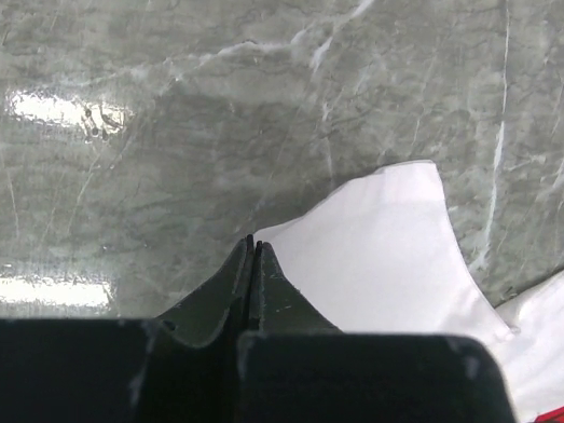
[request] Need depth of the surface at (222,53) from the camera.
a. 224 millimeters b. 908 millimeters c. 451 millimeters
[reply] a
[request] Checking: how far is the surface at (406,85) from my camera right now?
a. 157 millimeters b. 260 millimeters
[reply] b
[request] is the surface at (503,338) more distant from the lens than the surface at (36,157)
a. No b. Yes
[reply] b
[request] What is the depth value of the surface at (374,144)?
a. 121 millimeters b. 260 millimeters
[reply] b
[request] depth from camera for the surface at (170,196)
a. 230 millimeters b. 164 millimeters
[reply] a
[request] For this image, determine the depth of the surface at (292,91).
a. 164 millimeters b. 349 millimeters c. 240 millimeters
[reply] c
